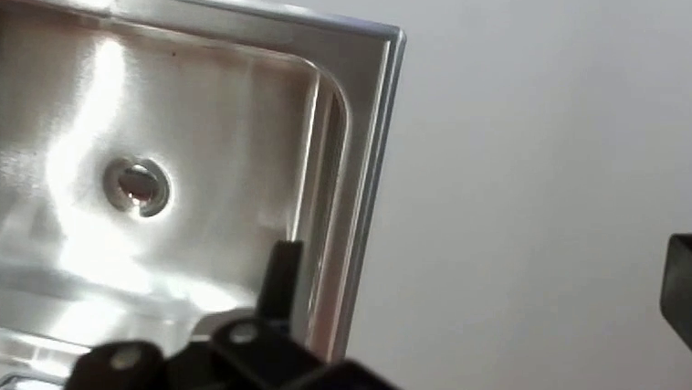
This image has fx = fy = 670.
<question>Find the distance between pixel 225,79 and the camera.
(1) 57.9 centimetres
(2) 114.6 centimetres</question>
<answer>1</answer>
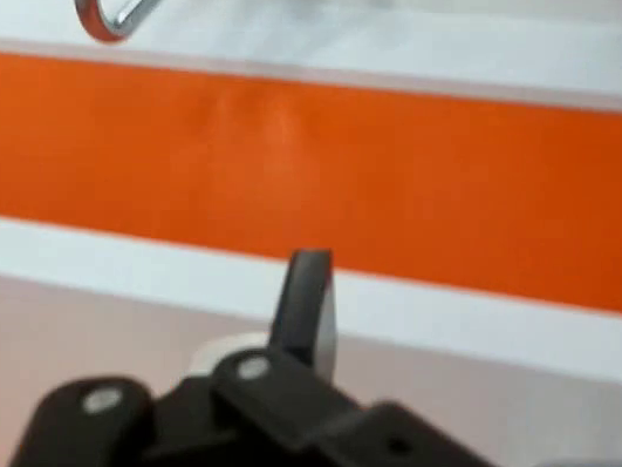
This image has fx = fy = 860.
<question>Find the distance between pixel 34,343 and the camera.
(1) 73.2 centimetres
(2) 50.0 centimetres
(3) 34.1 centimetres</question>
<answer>3</answer>
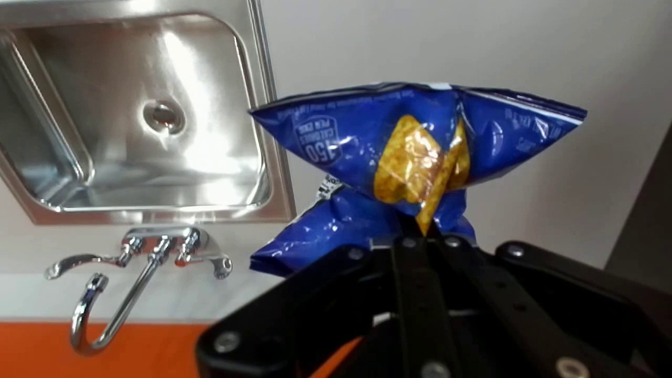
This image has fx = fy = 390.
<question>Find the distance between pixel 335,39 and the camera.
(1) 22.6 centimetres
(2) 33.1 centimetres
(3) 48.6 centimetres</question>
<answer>3</answer>
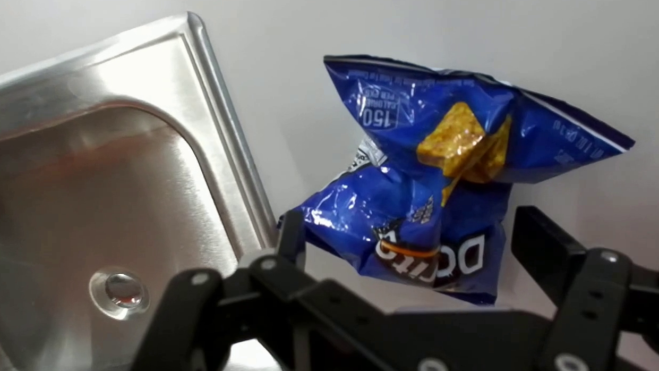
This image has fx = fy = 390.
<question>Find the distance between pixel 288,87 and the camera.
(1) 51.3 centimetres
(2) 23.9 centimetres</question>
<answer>2</answer>
